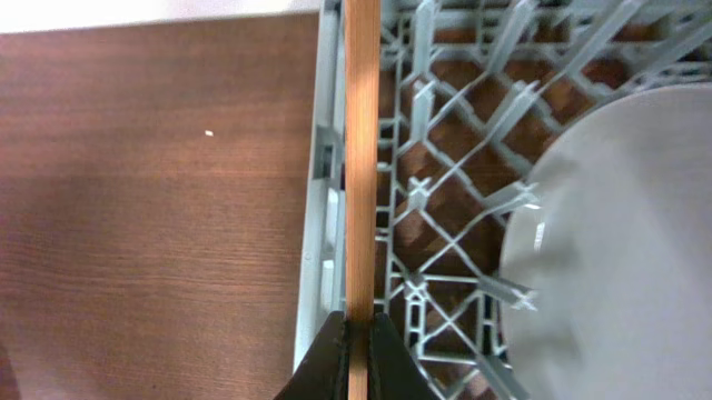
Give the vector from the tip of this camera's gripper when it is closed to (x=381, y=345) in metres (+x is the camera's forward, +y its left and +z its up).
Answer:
(-0.021, -0.006, 0.005)

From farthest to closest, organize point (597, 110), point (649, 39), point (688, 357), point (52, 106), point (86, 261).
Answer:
1. point (52, 106)
2. point (86, 261)
3. point (649, 39)
4. point (597, 110)
5. point (688, 357)

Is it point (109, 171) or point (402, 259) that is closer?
point (402, 259)

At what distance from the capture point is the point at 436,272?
10.70 inches

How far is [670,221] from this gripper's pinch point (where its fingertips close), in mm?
155

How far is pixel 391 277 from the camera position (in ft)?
0.897

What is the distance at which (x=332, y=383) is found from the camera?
0.062m

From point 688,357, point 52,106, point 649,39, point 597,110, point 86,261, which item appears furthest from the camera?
point 52,106

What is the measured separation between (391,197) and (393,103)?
78 millimetres

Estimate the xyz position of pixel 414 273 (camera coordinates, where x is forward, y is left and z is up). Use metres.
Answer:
(0.271, -0.046, -0.057)

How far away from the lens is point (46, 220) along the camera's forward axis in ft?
1.093

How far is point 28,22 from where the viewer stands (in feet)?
1.172

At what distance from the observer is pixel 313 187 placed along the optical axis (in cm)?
19.9

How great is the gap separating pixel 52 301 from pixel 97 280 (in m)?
0.047

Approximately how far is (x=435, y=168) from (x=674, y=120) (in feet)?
0.491

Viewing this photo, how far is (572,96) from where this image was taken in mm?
277

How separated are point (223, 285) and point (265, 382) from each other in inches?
3.38

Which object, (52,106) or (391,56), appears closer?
(391,56)

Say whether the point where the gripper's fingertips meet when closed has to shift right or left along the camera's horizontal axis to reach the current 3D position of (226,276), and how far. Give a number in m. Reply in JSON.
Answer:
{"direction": "left", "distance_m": 0.106}

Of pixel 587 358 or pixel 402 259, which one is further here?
pixel 402 259

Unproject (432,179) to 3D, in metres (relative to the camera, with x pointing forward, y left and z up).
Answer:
(0.283, -0.062, 0.015)

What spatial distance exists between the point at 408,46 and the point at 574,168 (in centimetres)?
16.2

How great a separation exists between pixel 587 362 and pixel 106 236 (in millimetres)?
378

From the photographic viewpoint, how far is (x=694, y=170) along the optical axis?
0.150 metres

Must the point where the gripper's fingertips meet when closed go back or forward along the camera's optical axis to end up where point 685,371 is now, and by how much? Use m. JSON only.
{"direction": "forward", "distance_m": 0.053}

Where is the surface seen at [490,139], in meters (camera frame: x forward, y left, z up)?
(0.275, -0.105, 0.045)

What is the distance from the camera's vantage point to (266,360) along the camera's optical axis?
0.289 meters
